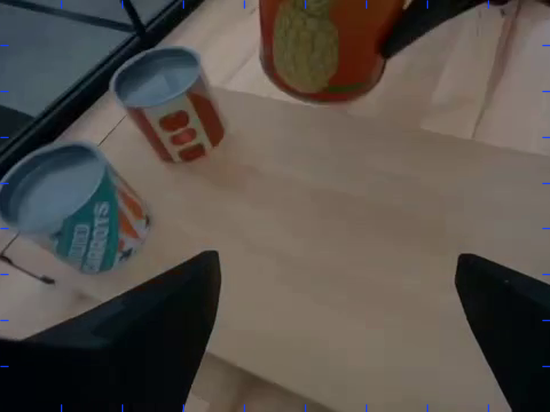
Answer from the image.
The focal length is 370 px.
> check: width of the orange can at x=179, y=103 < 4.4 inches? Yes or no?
yes
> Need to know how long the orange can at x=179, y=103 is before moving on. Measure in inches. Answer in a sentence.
The span of the orange can at x=179, y=103 along its longest direction is 3.3 inches.
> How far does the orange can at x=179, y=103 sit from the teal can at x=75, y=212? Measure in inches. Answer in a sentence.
Taking depth into account, the teal can at x=75, y=212 and the orange can at x=179, y=103 are 3.7 inches apart.
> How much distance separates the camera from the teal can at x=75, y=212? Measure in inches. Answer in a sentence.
In camera coordinates, the teal can at x=75, y=212 has a depth of 8.0 inches.
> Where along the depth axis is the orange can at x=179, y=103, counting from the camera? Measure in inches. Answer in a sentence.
The scene depth at the orange can at x=179, y=103 is 9.7 inches.
